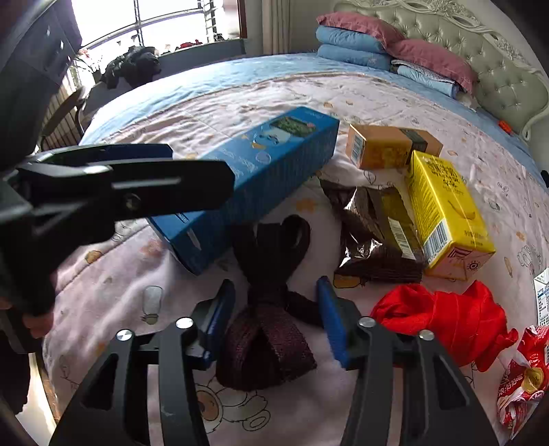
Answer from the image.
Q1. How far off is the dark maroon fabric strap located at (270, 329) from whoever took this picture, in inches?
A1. 3.5 in

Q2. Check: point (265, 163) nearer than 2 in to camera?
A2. no

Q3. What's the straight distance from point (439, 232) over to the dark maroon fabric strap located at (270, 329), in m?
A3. 0.122 m

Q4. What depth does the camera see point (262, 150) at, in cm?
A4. 13.9 cm

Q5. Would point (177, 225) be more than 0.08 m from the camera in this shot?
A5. yes

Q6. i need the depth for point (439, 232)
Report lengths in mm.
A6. 109 mm

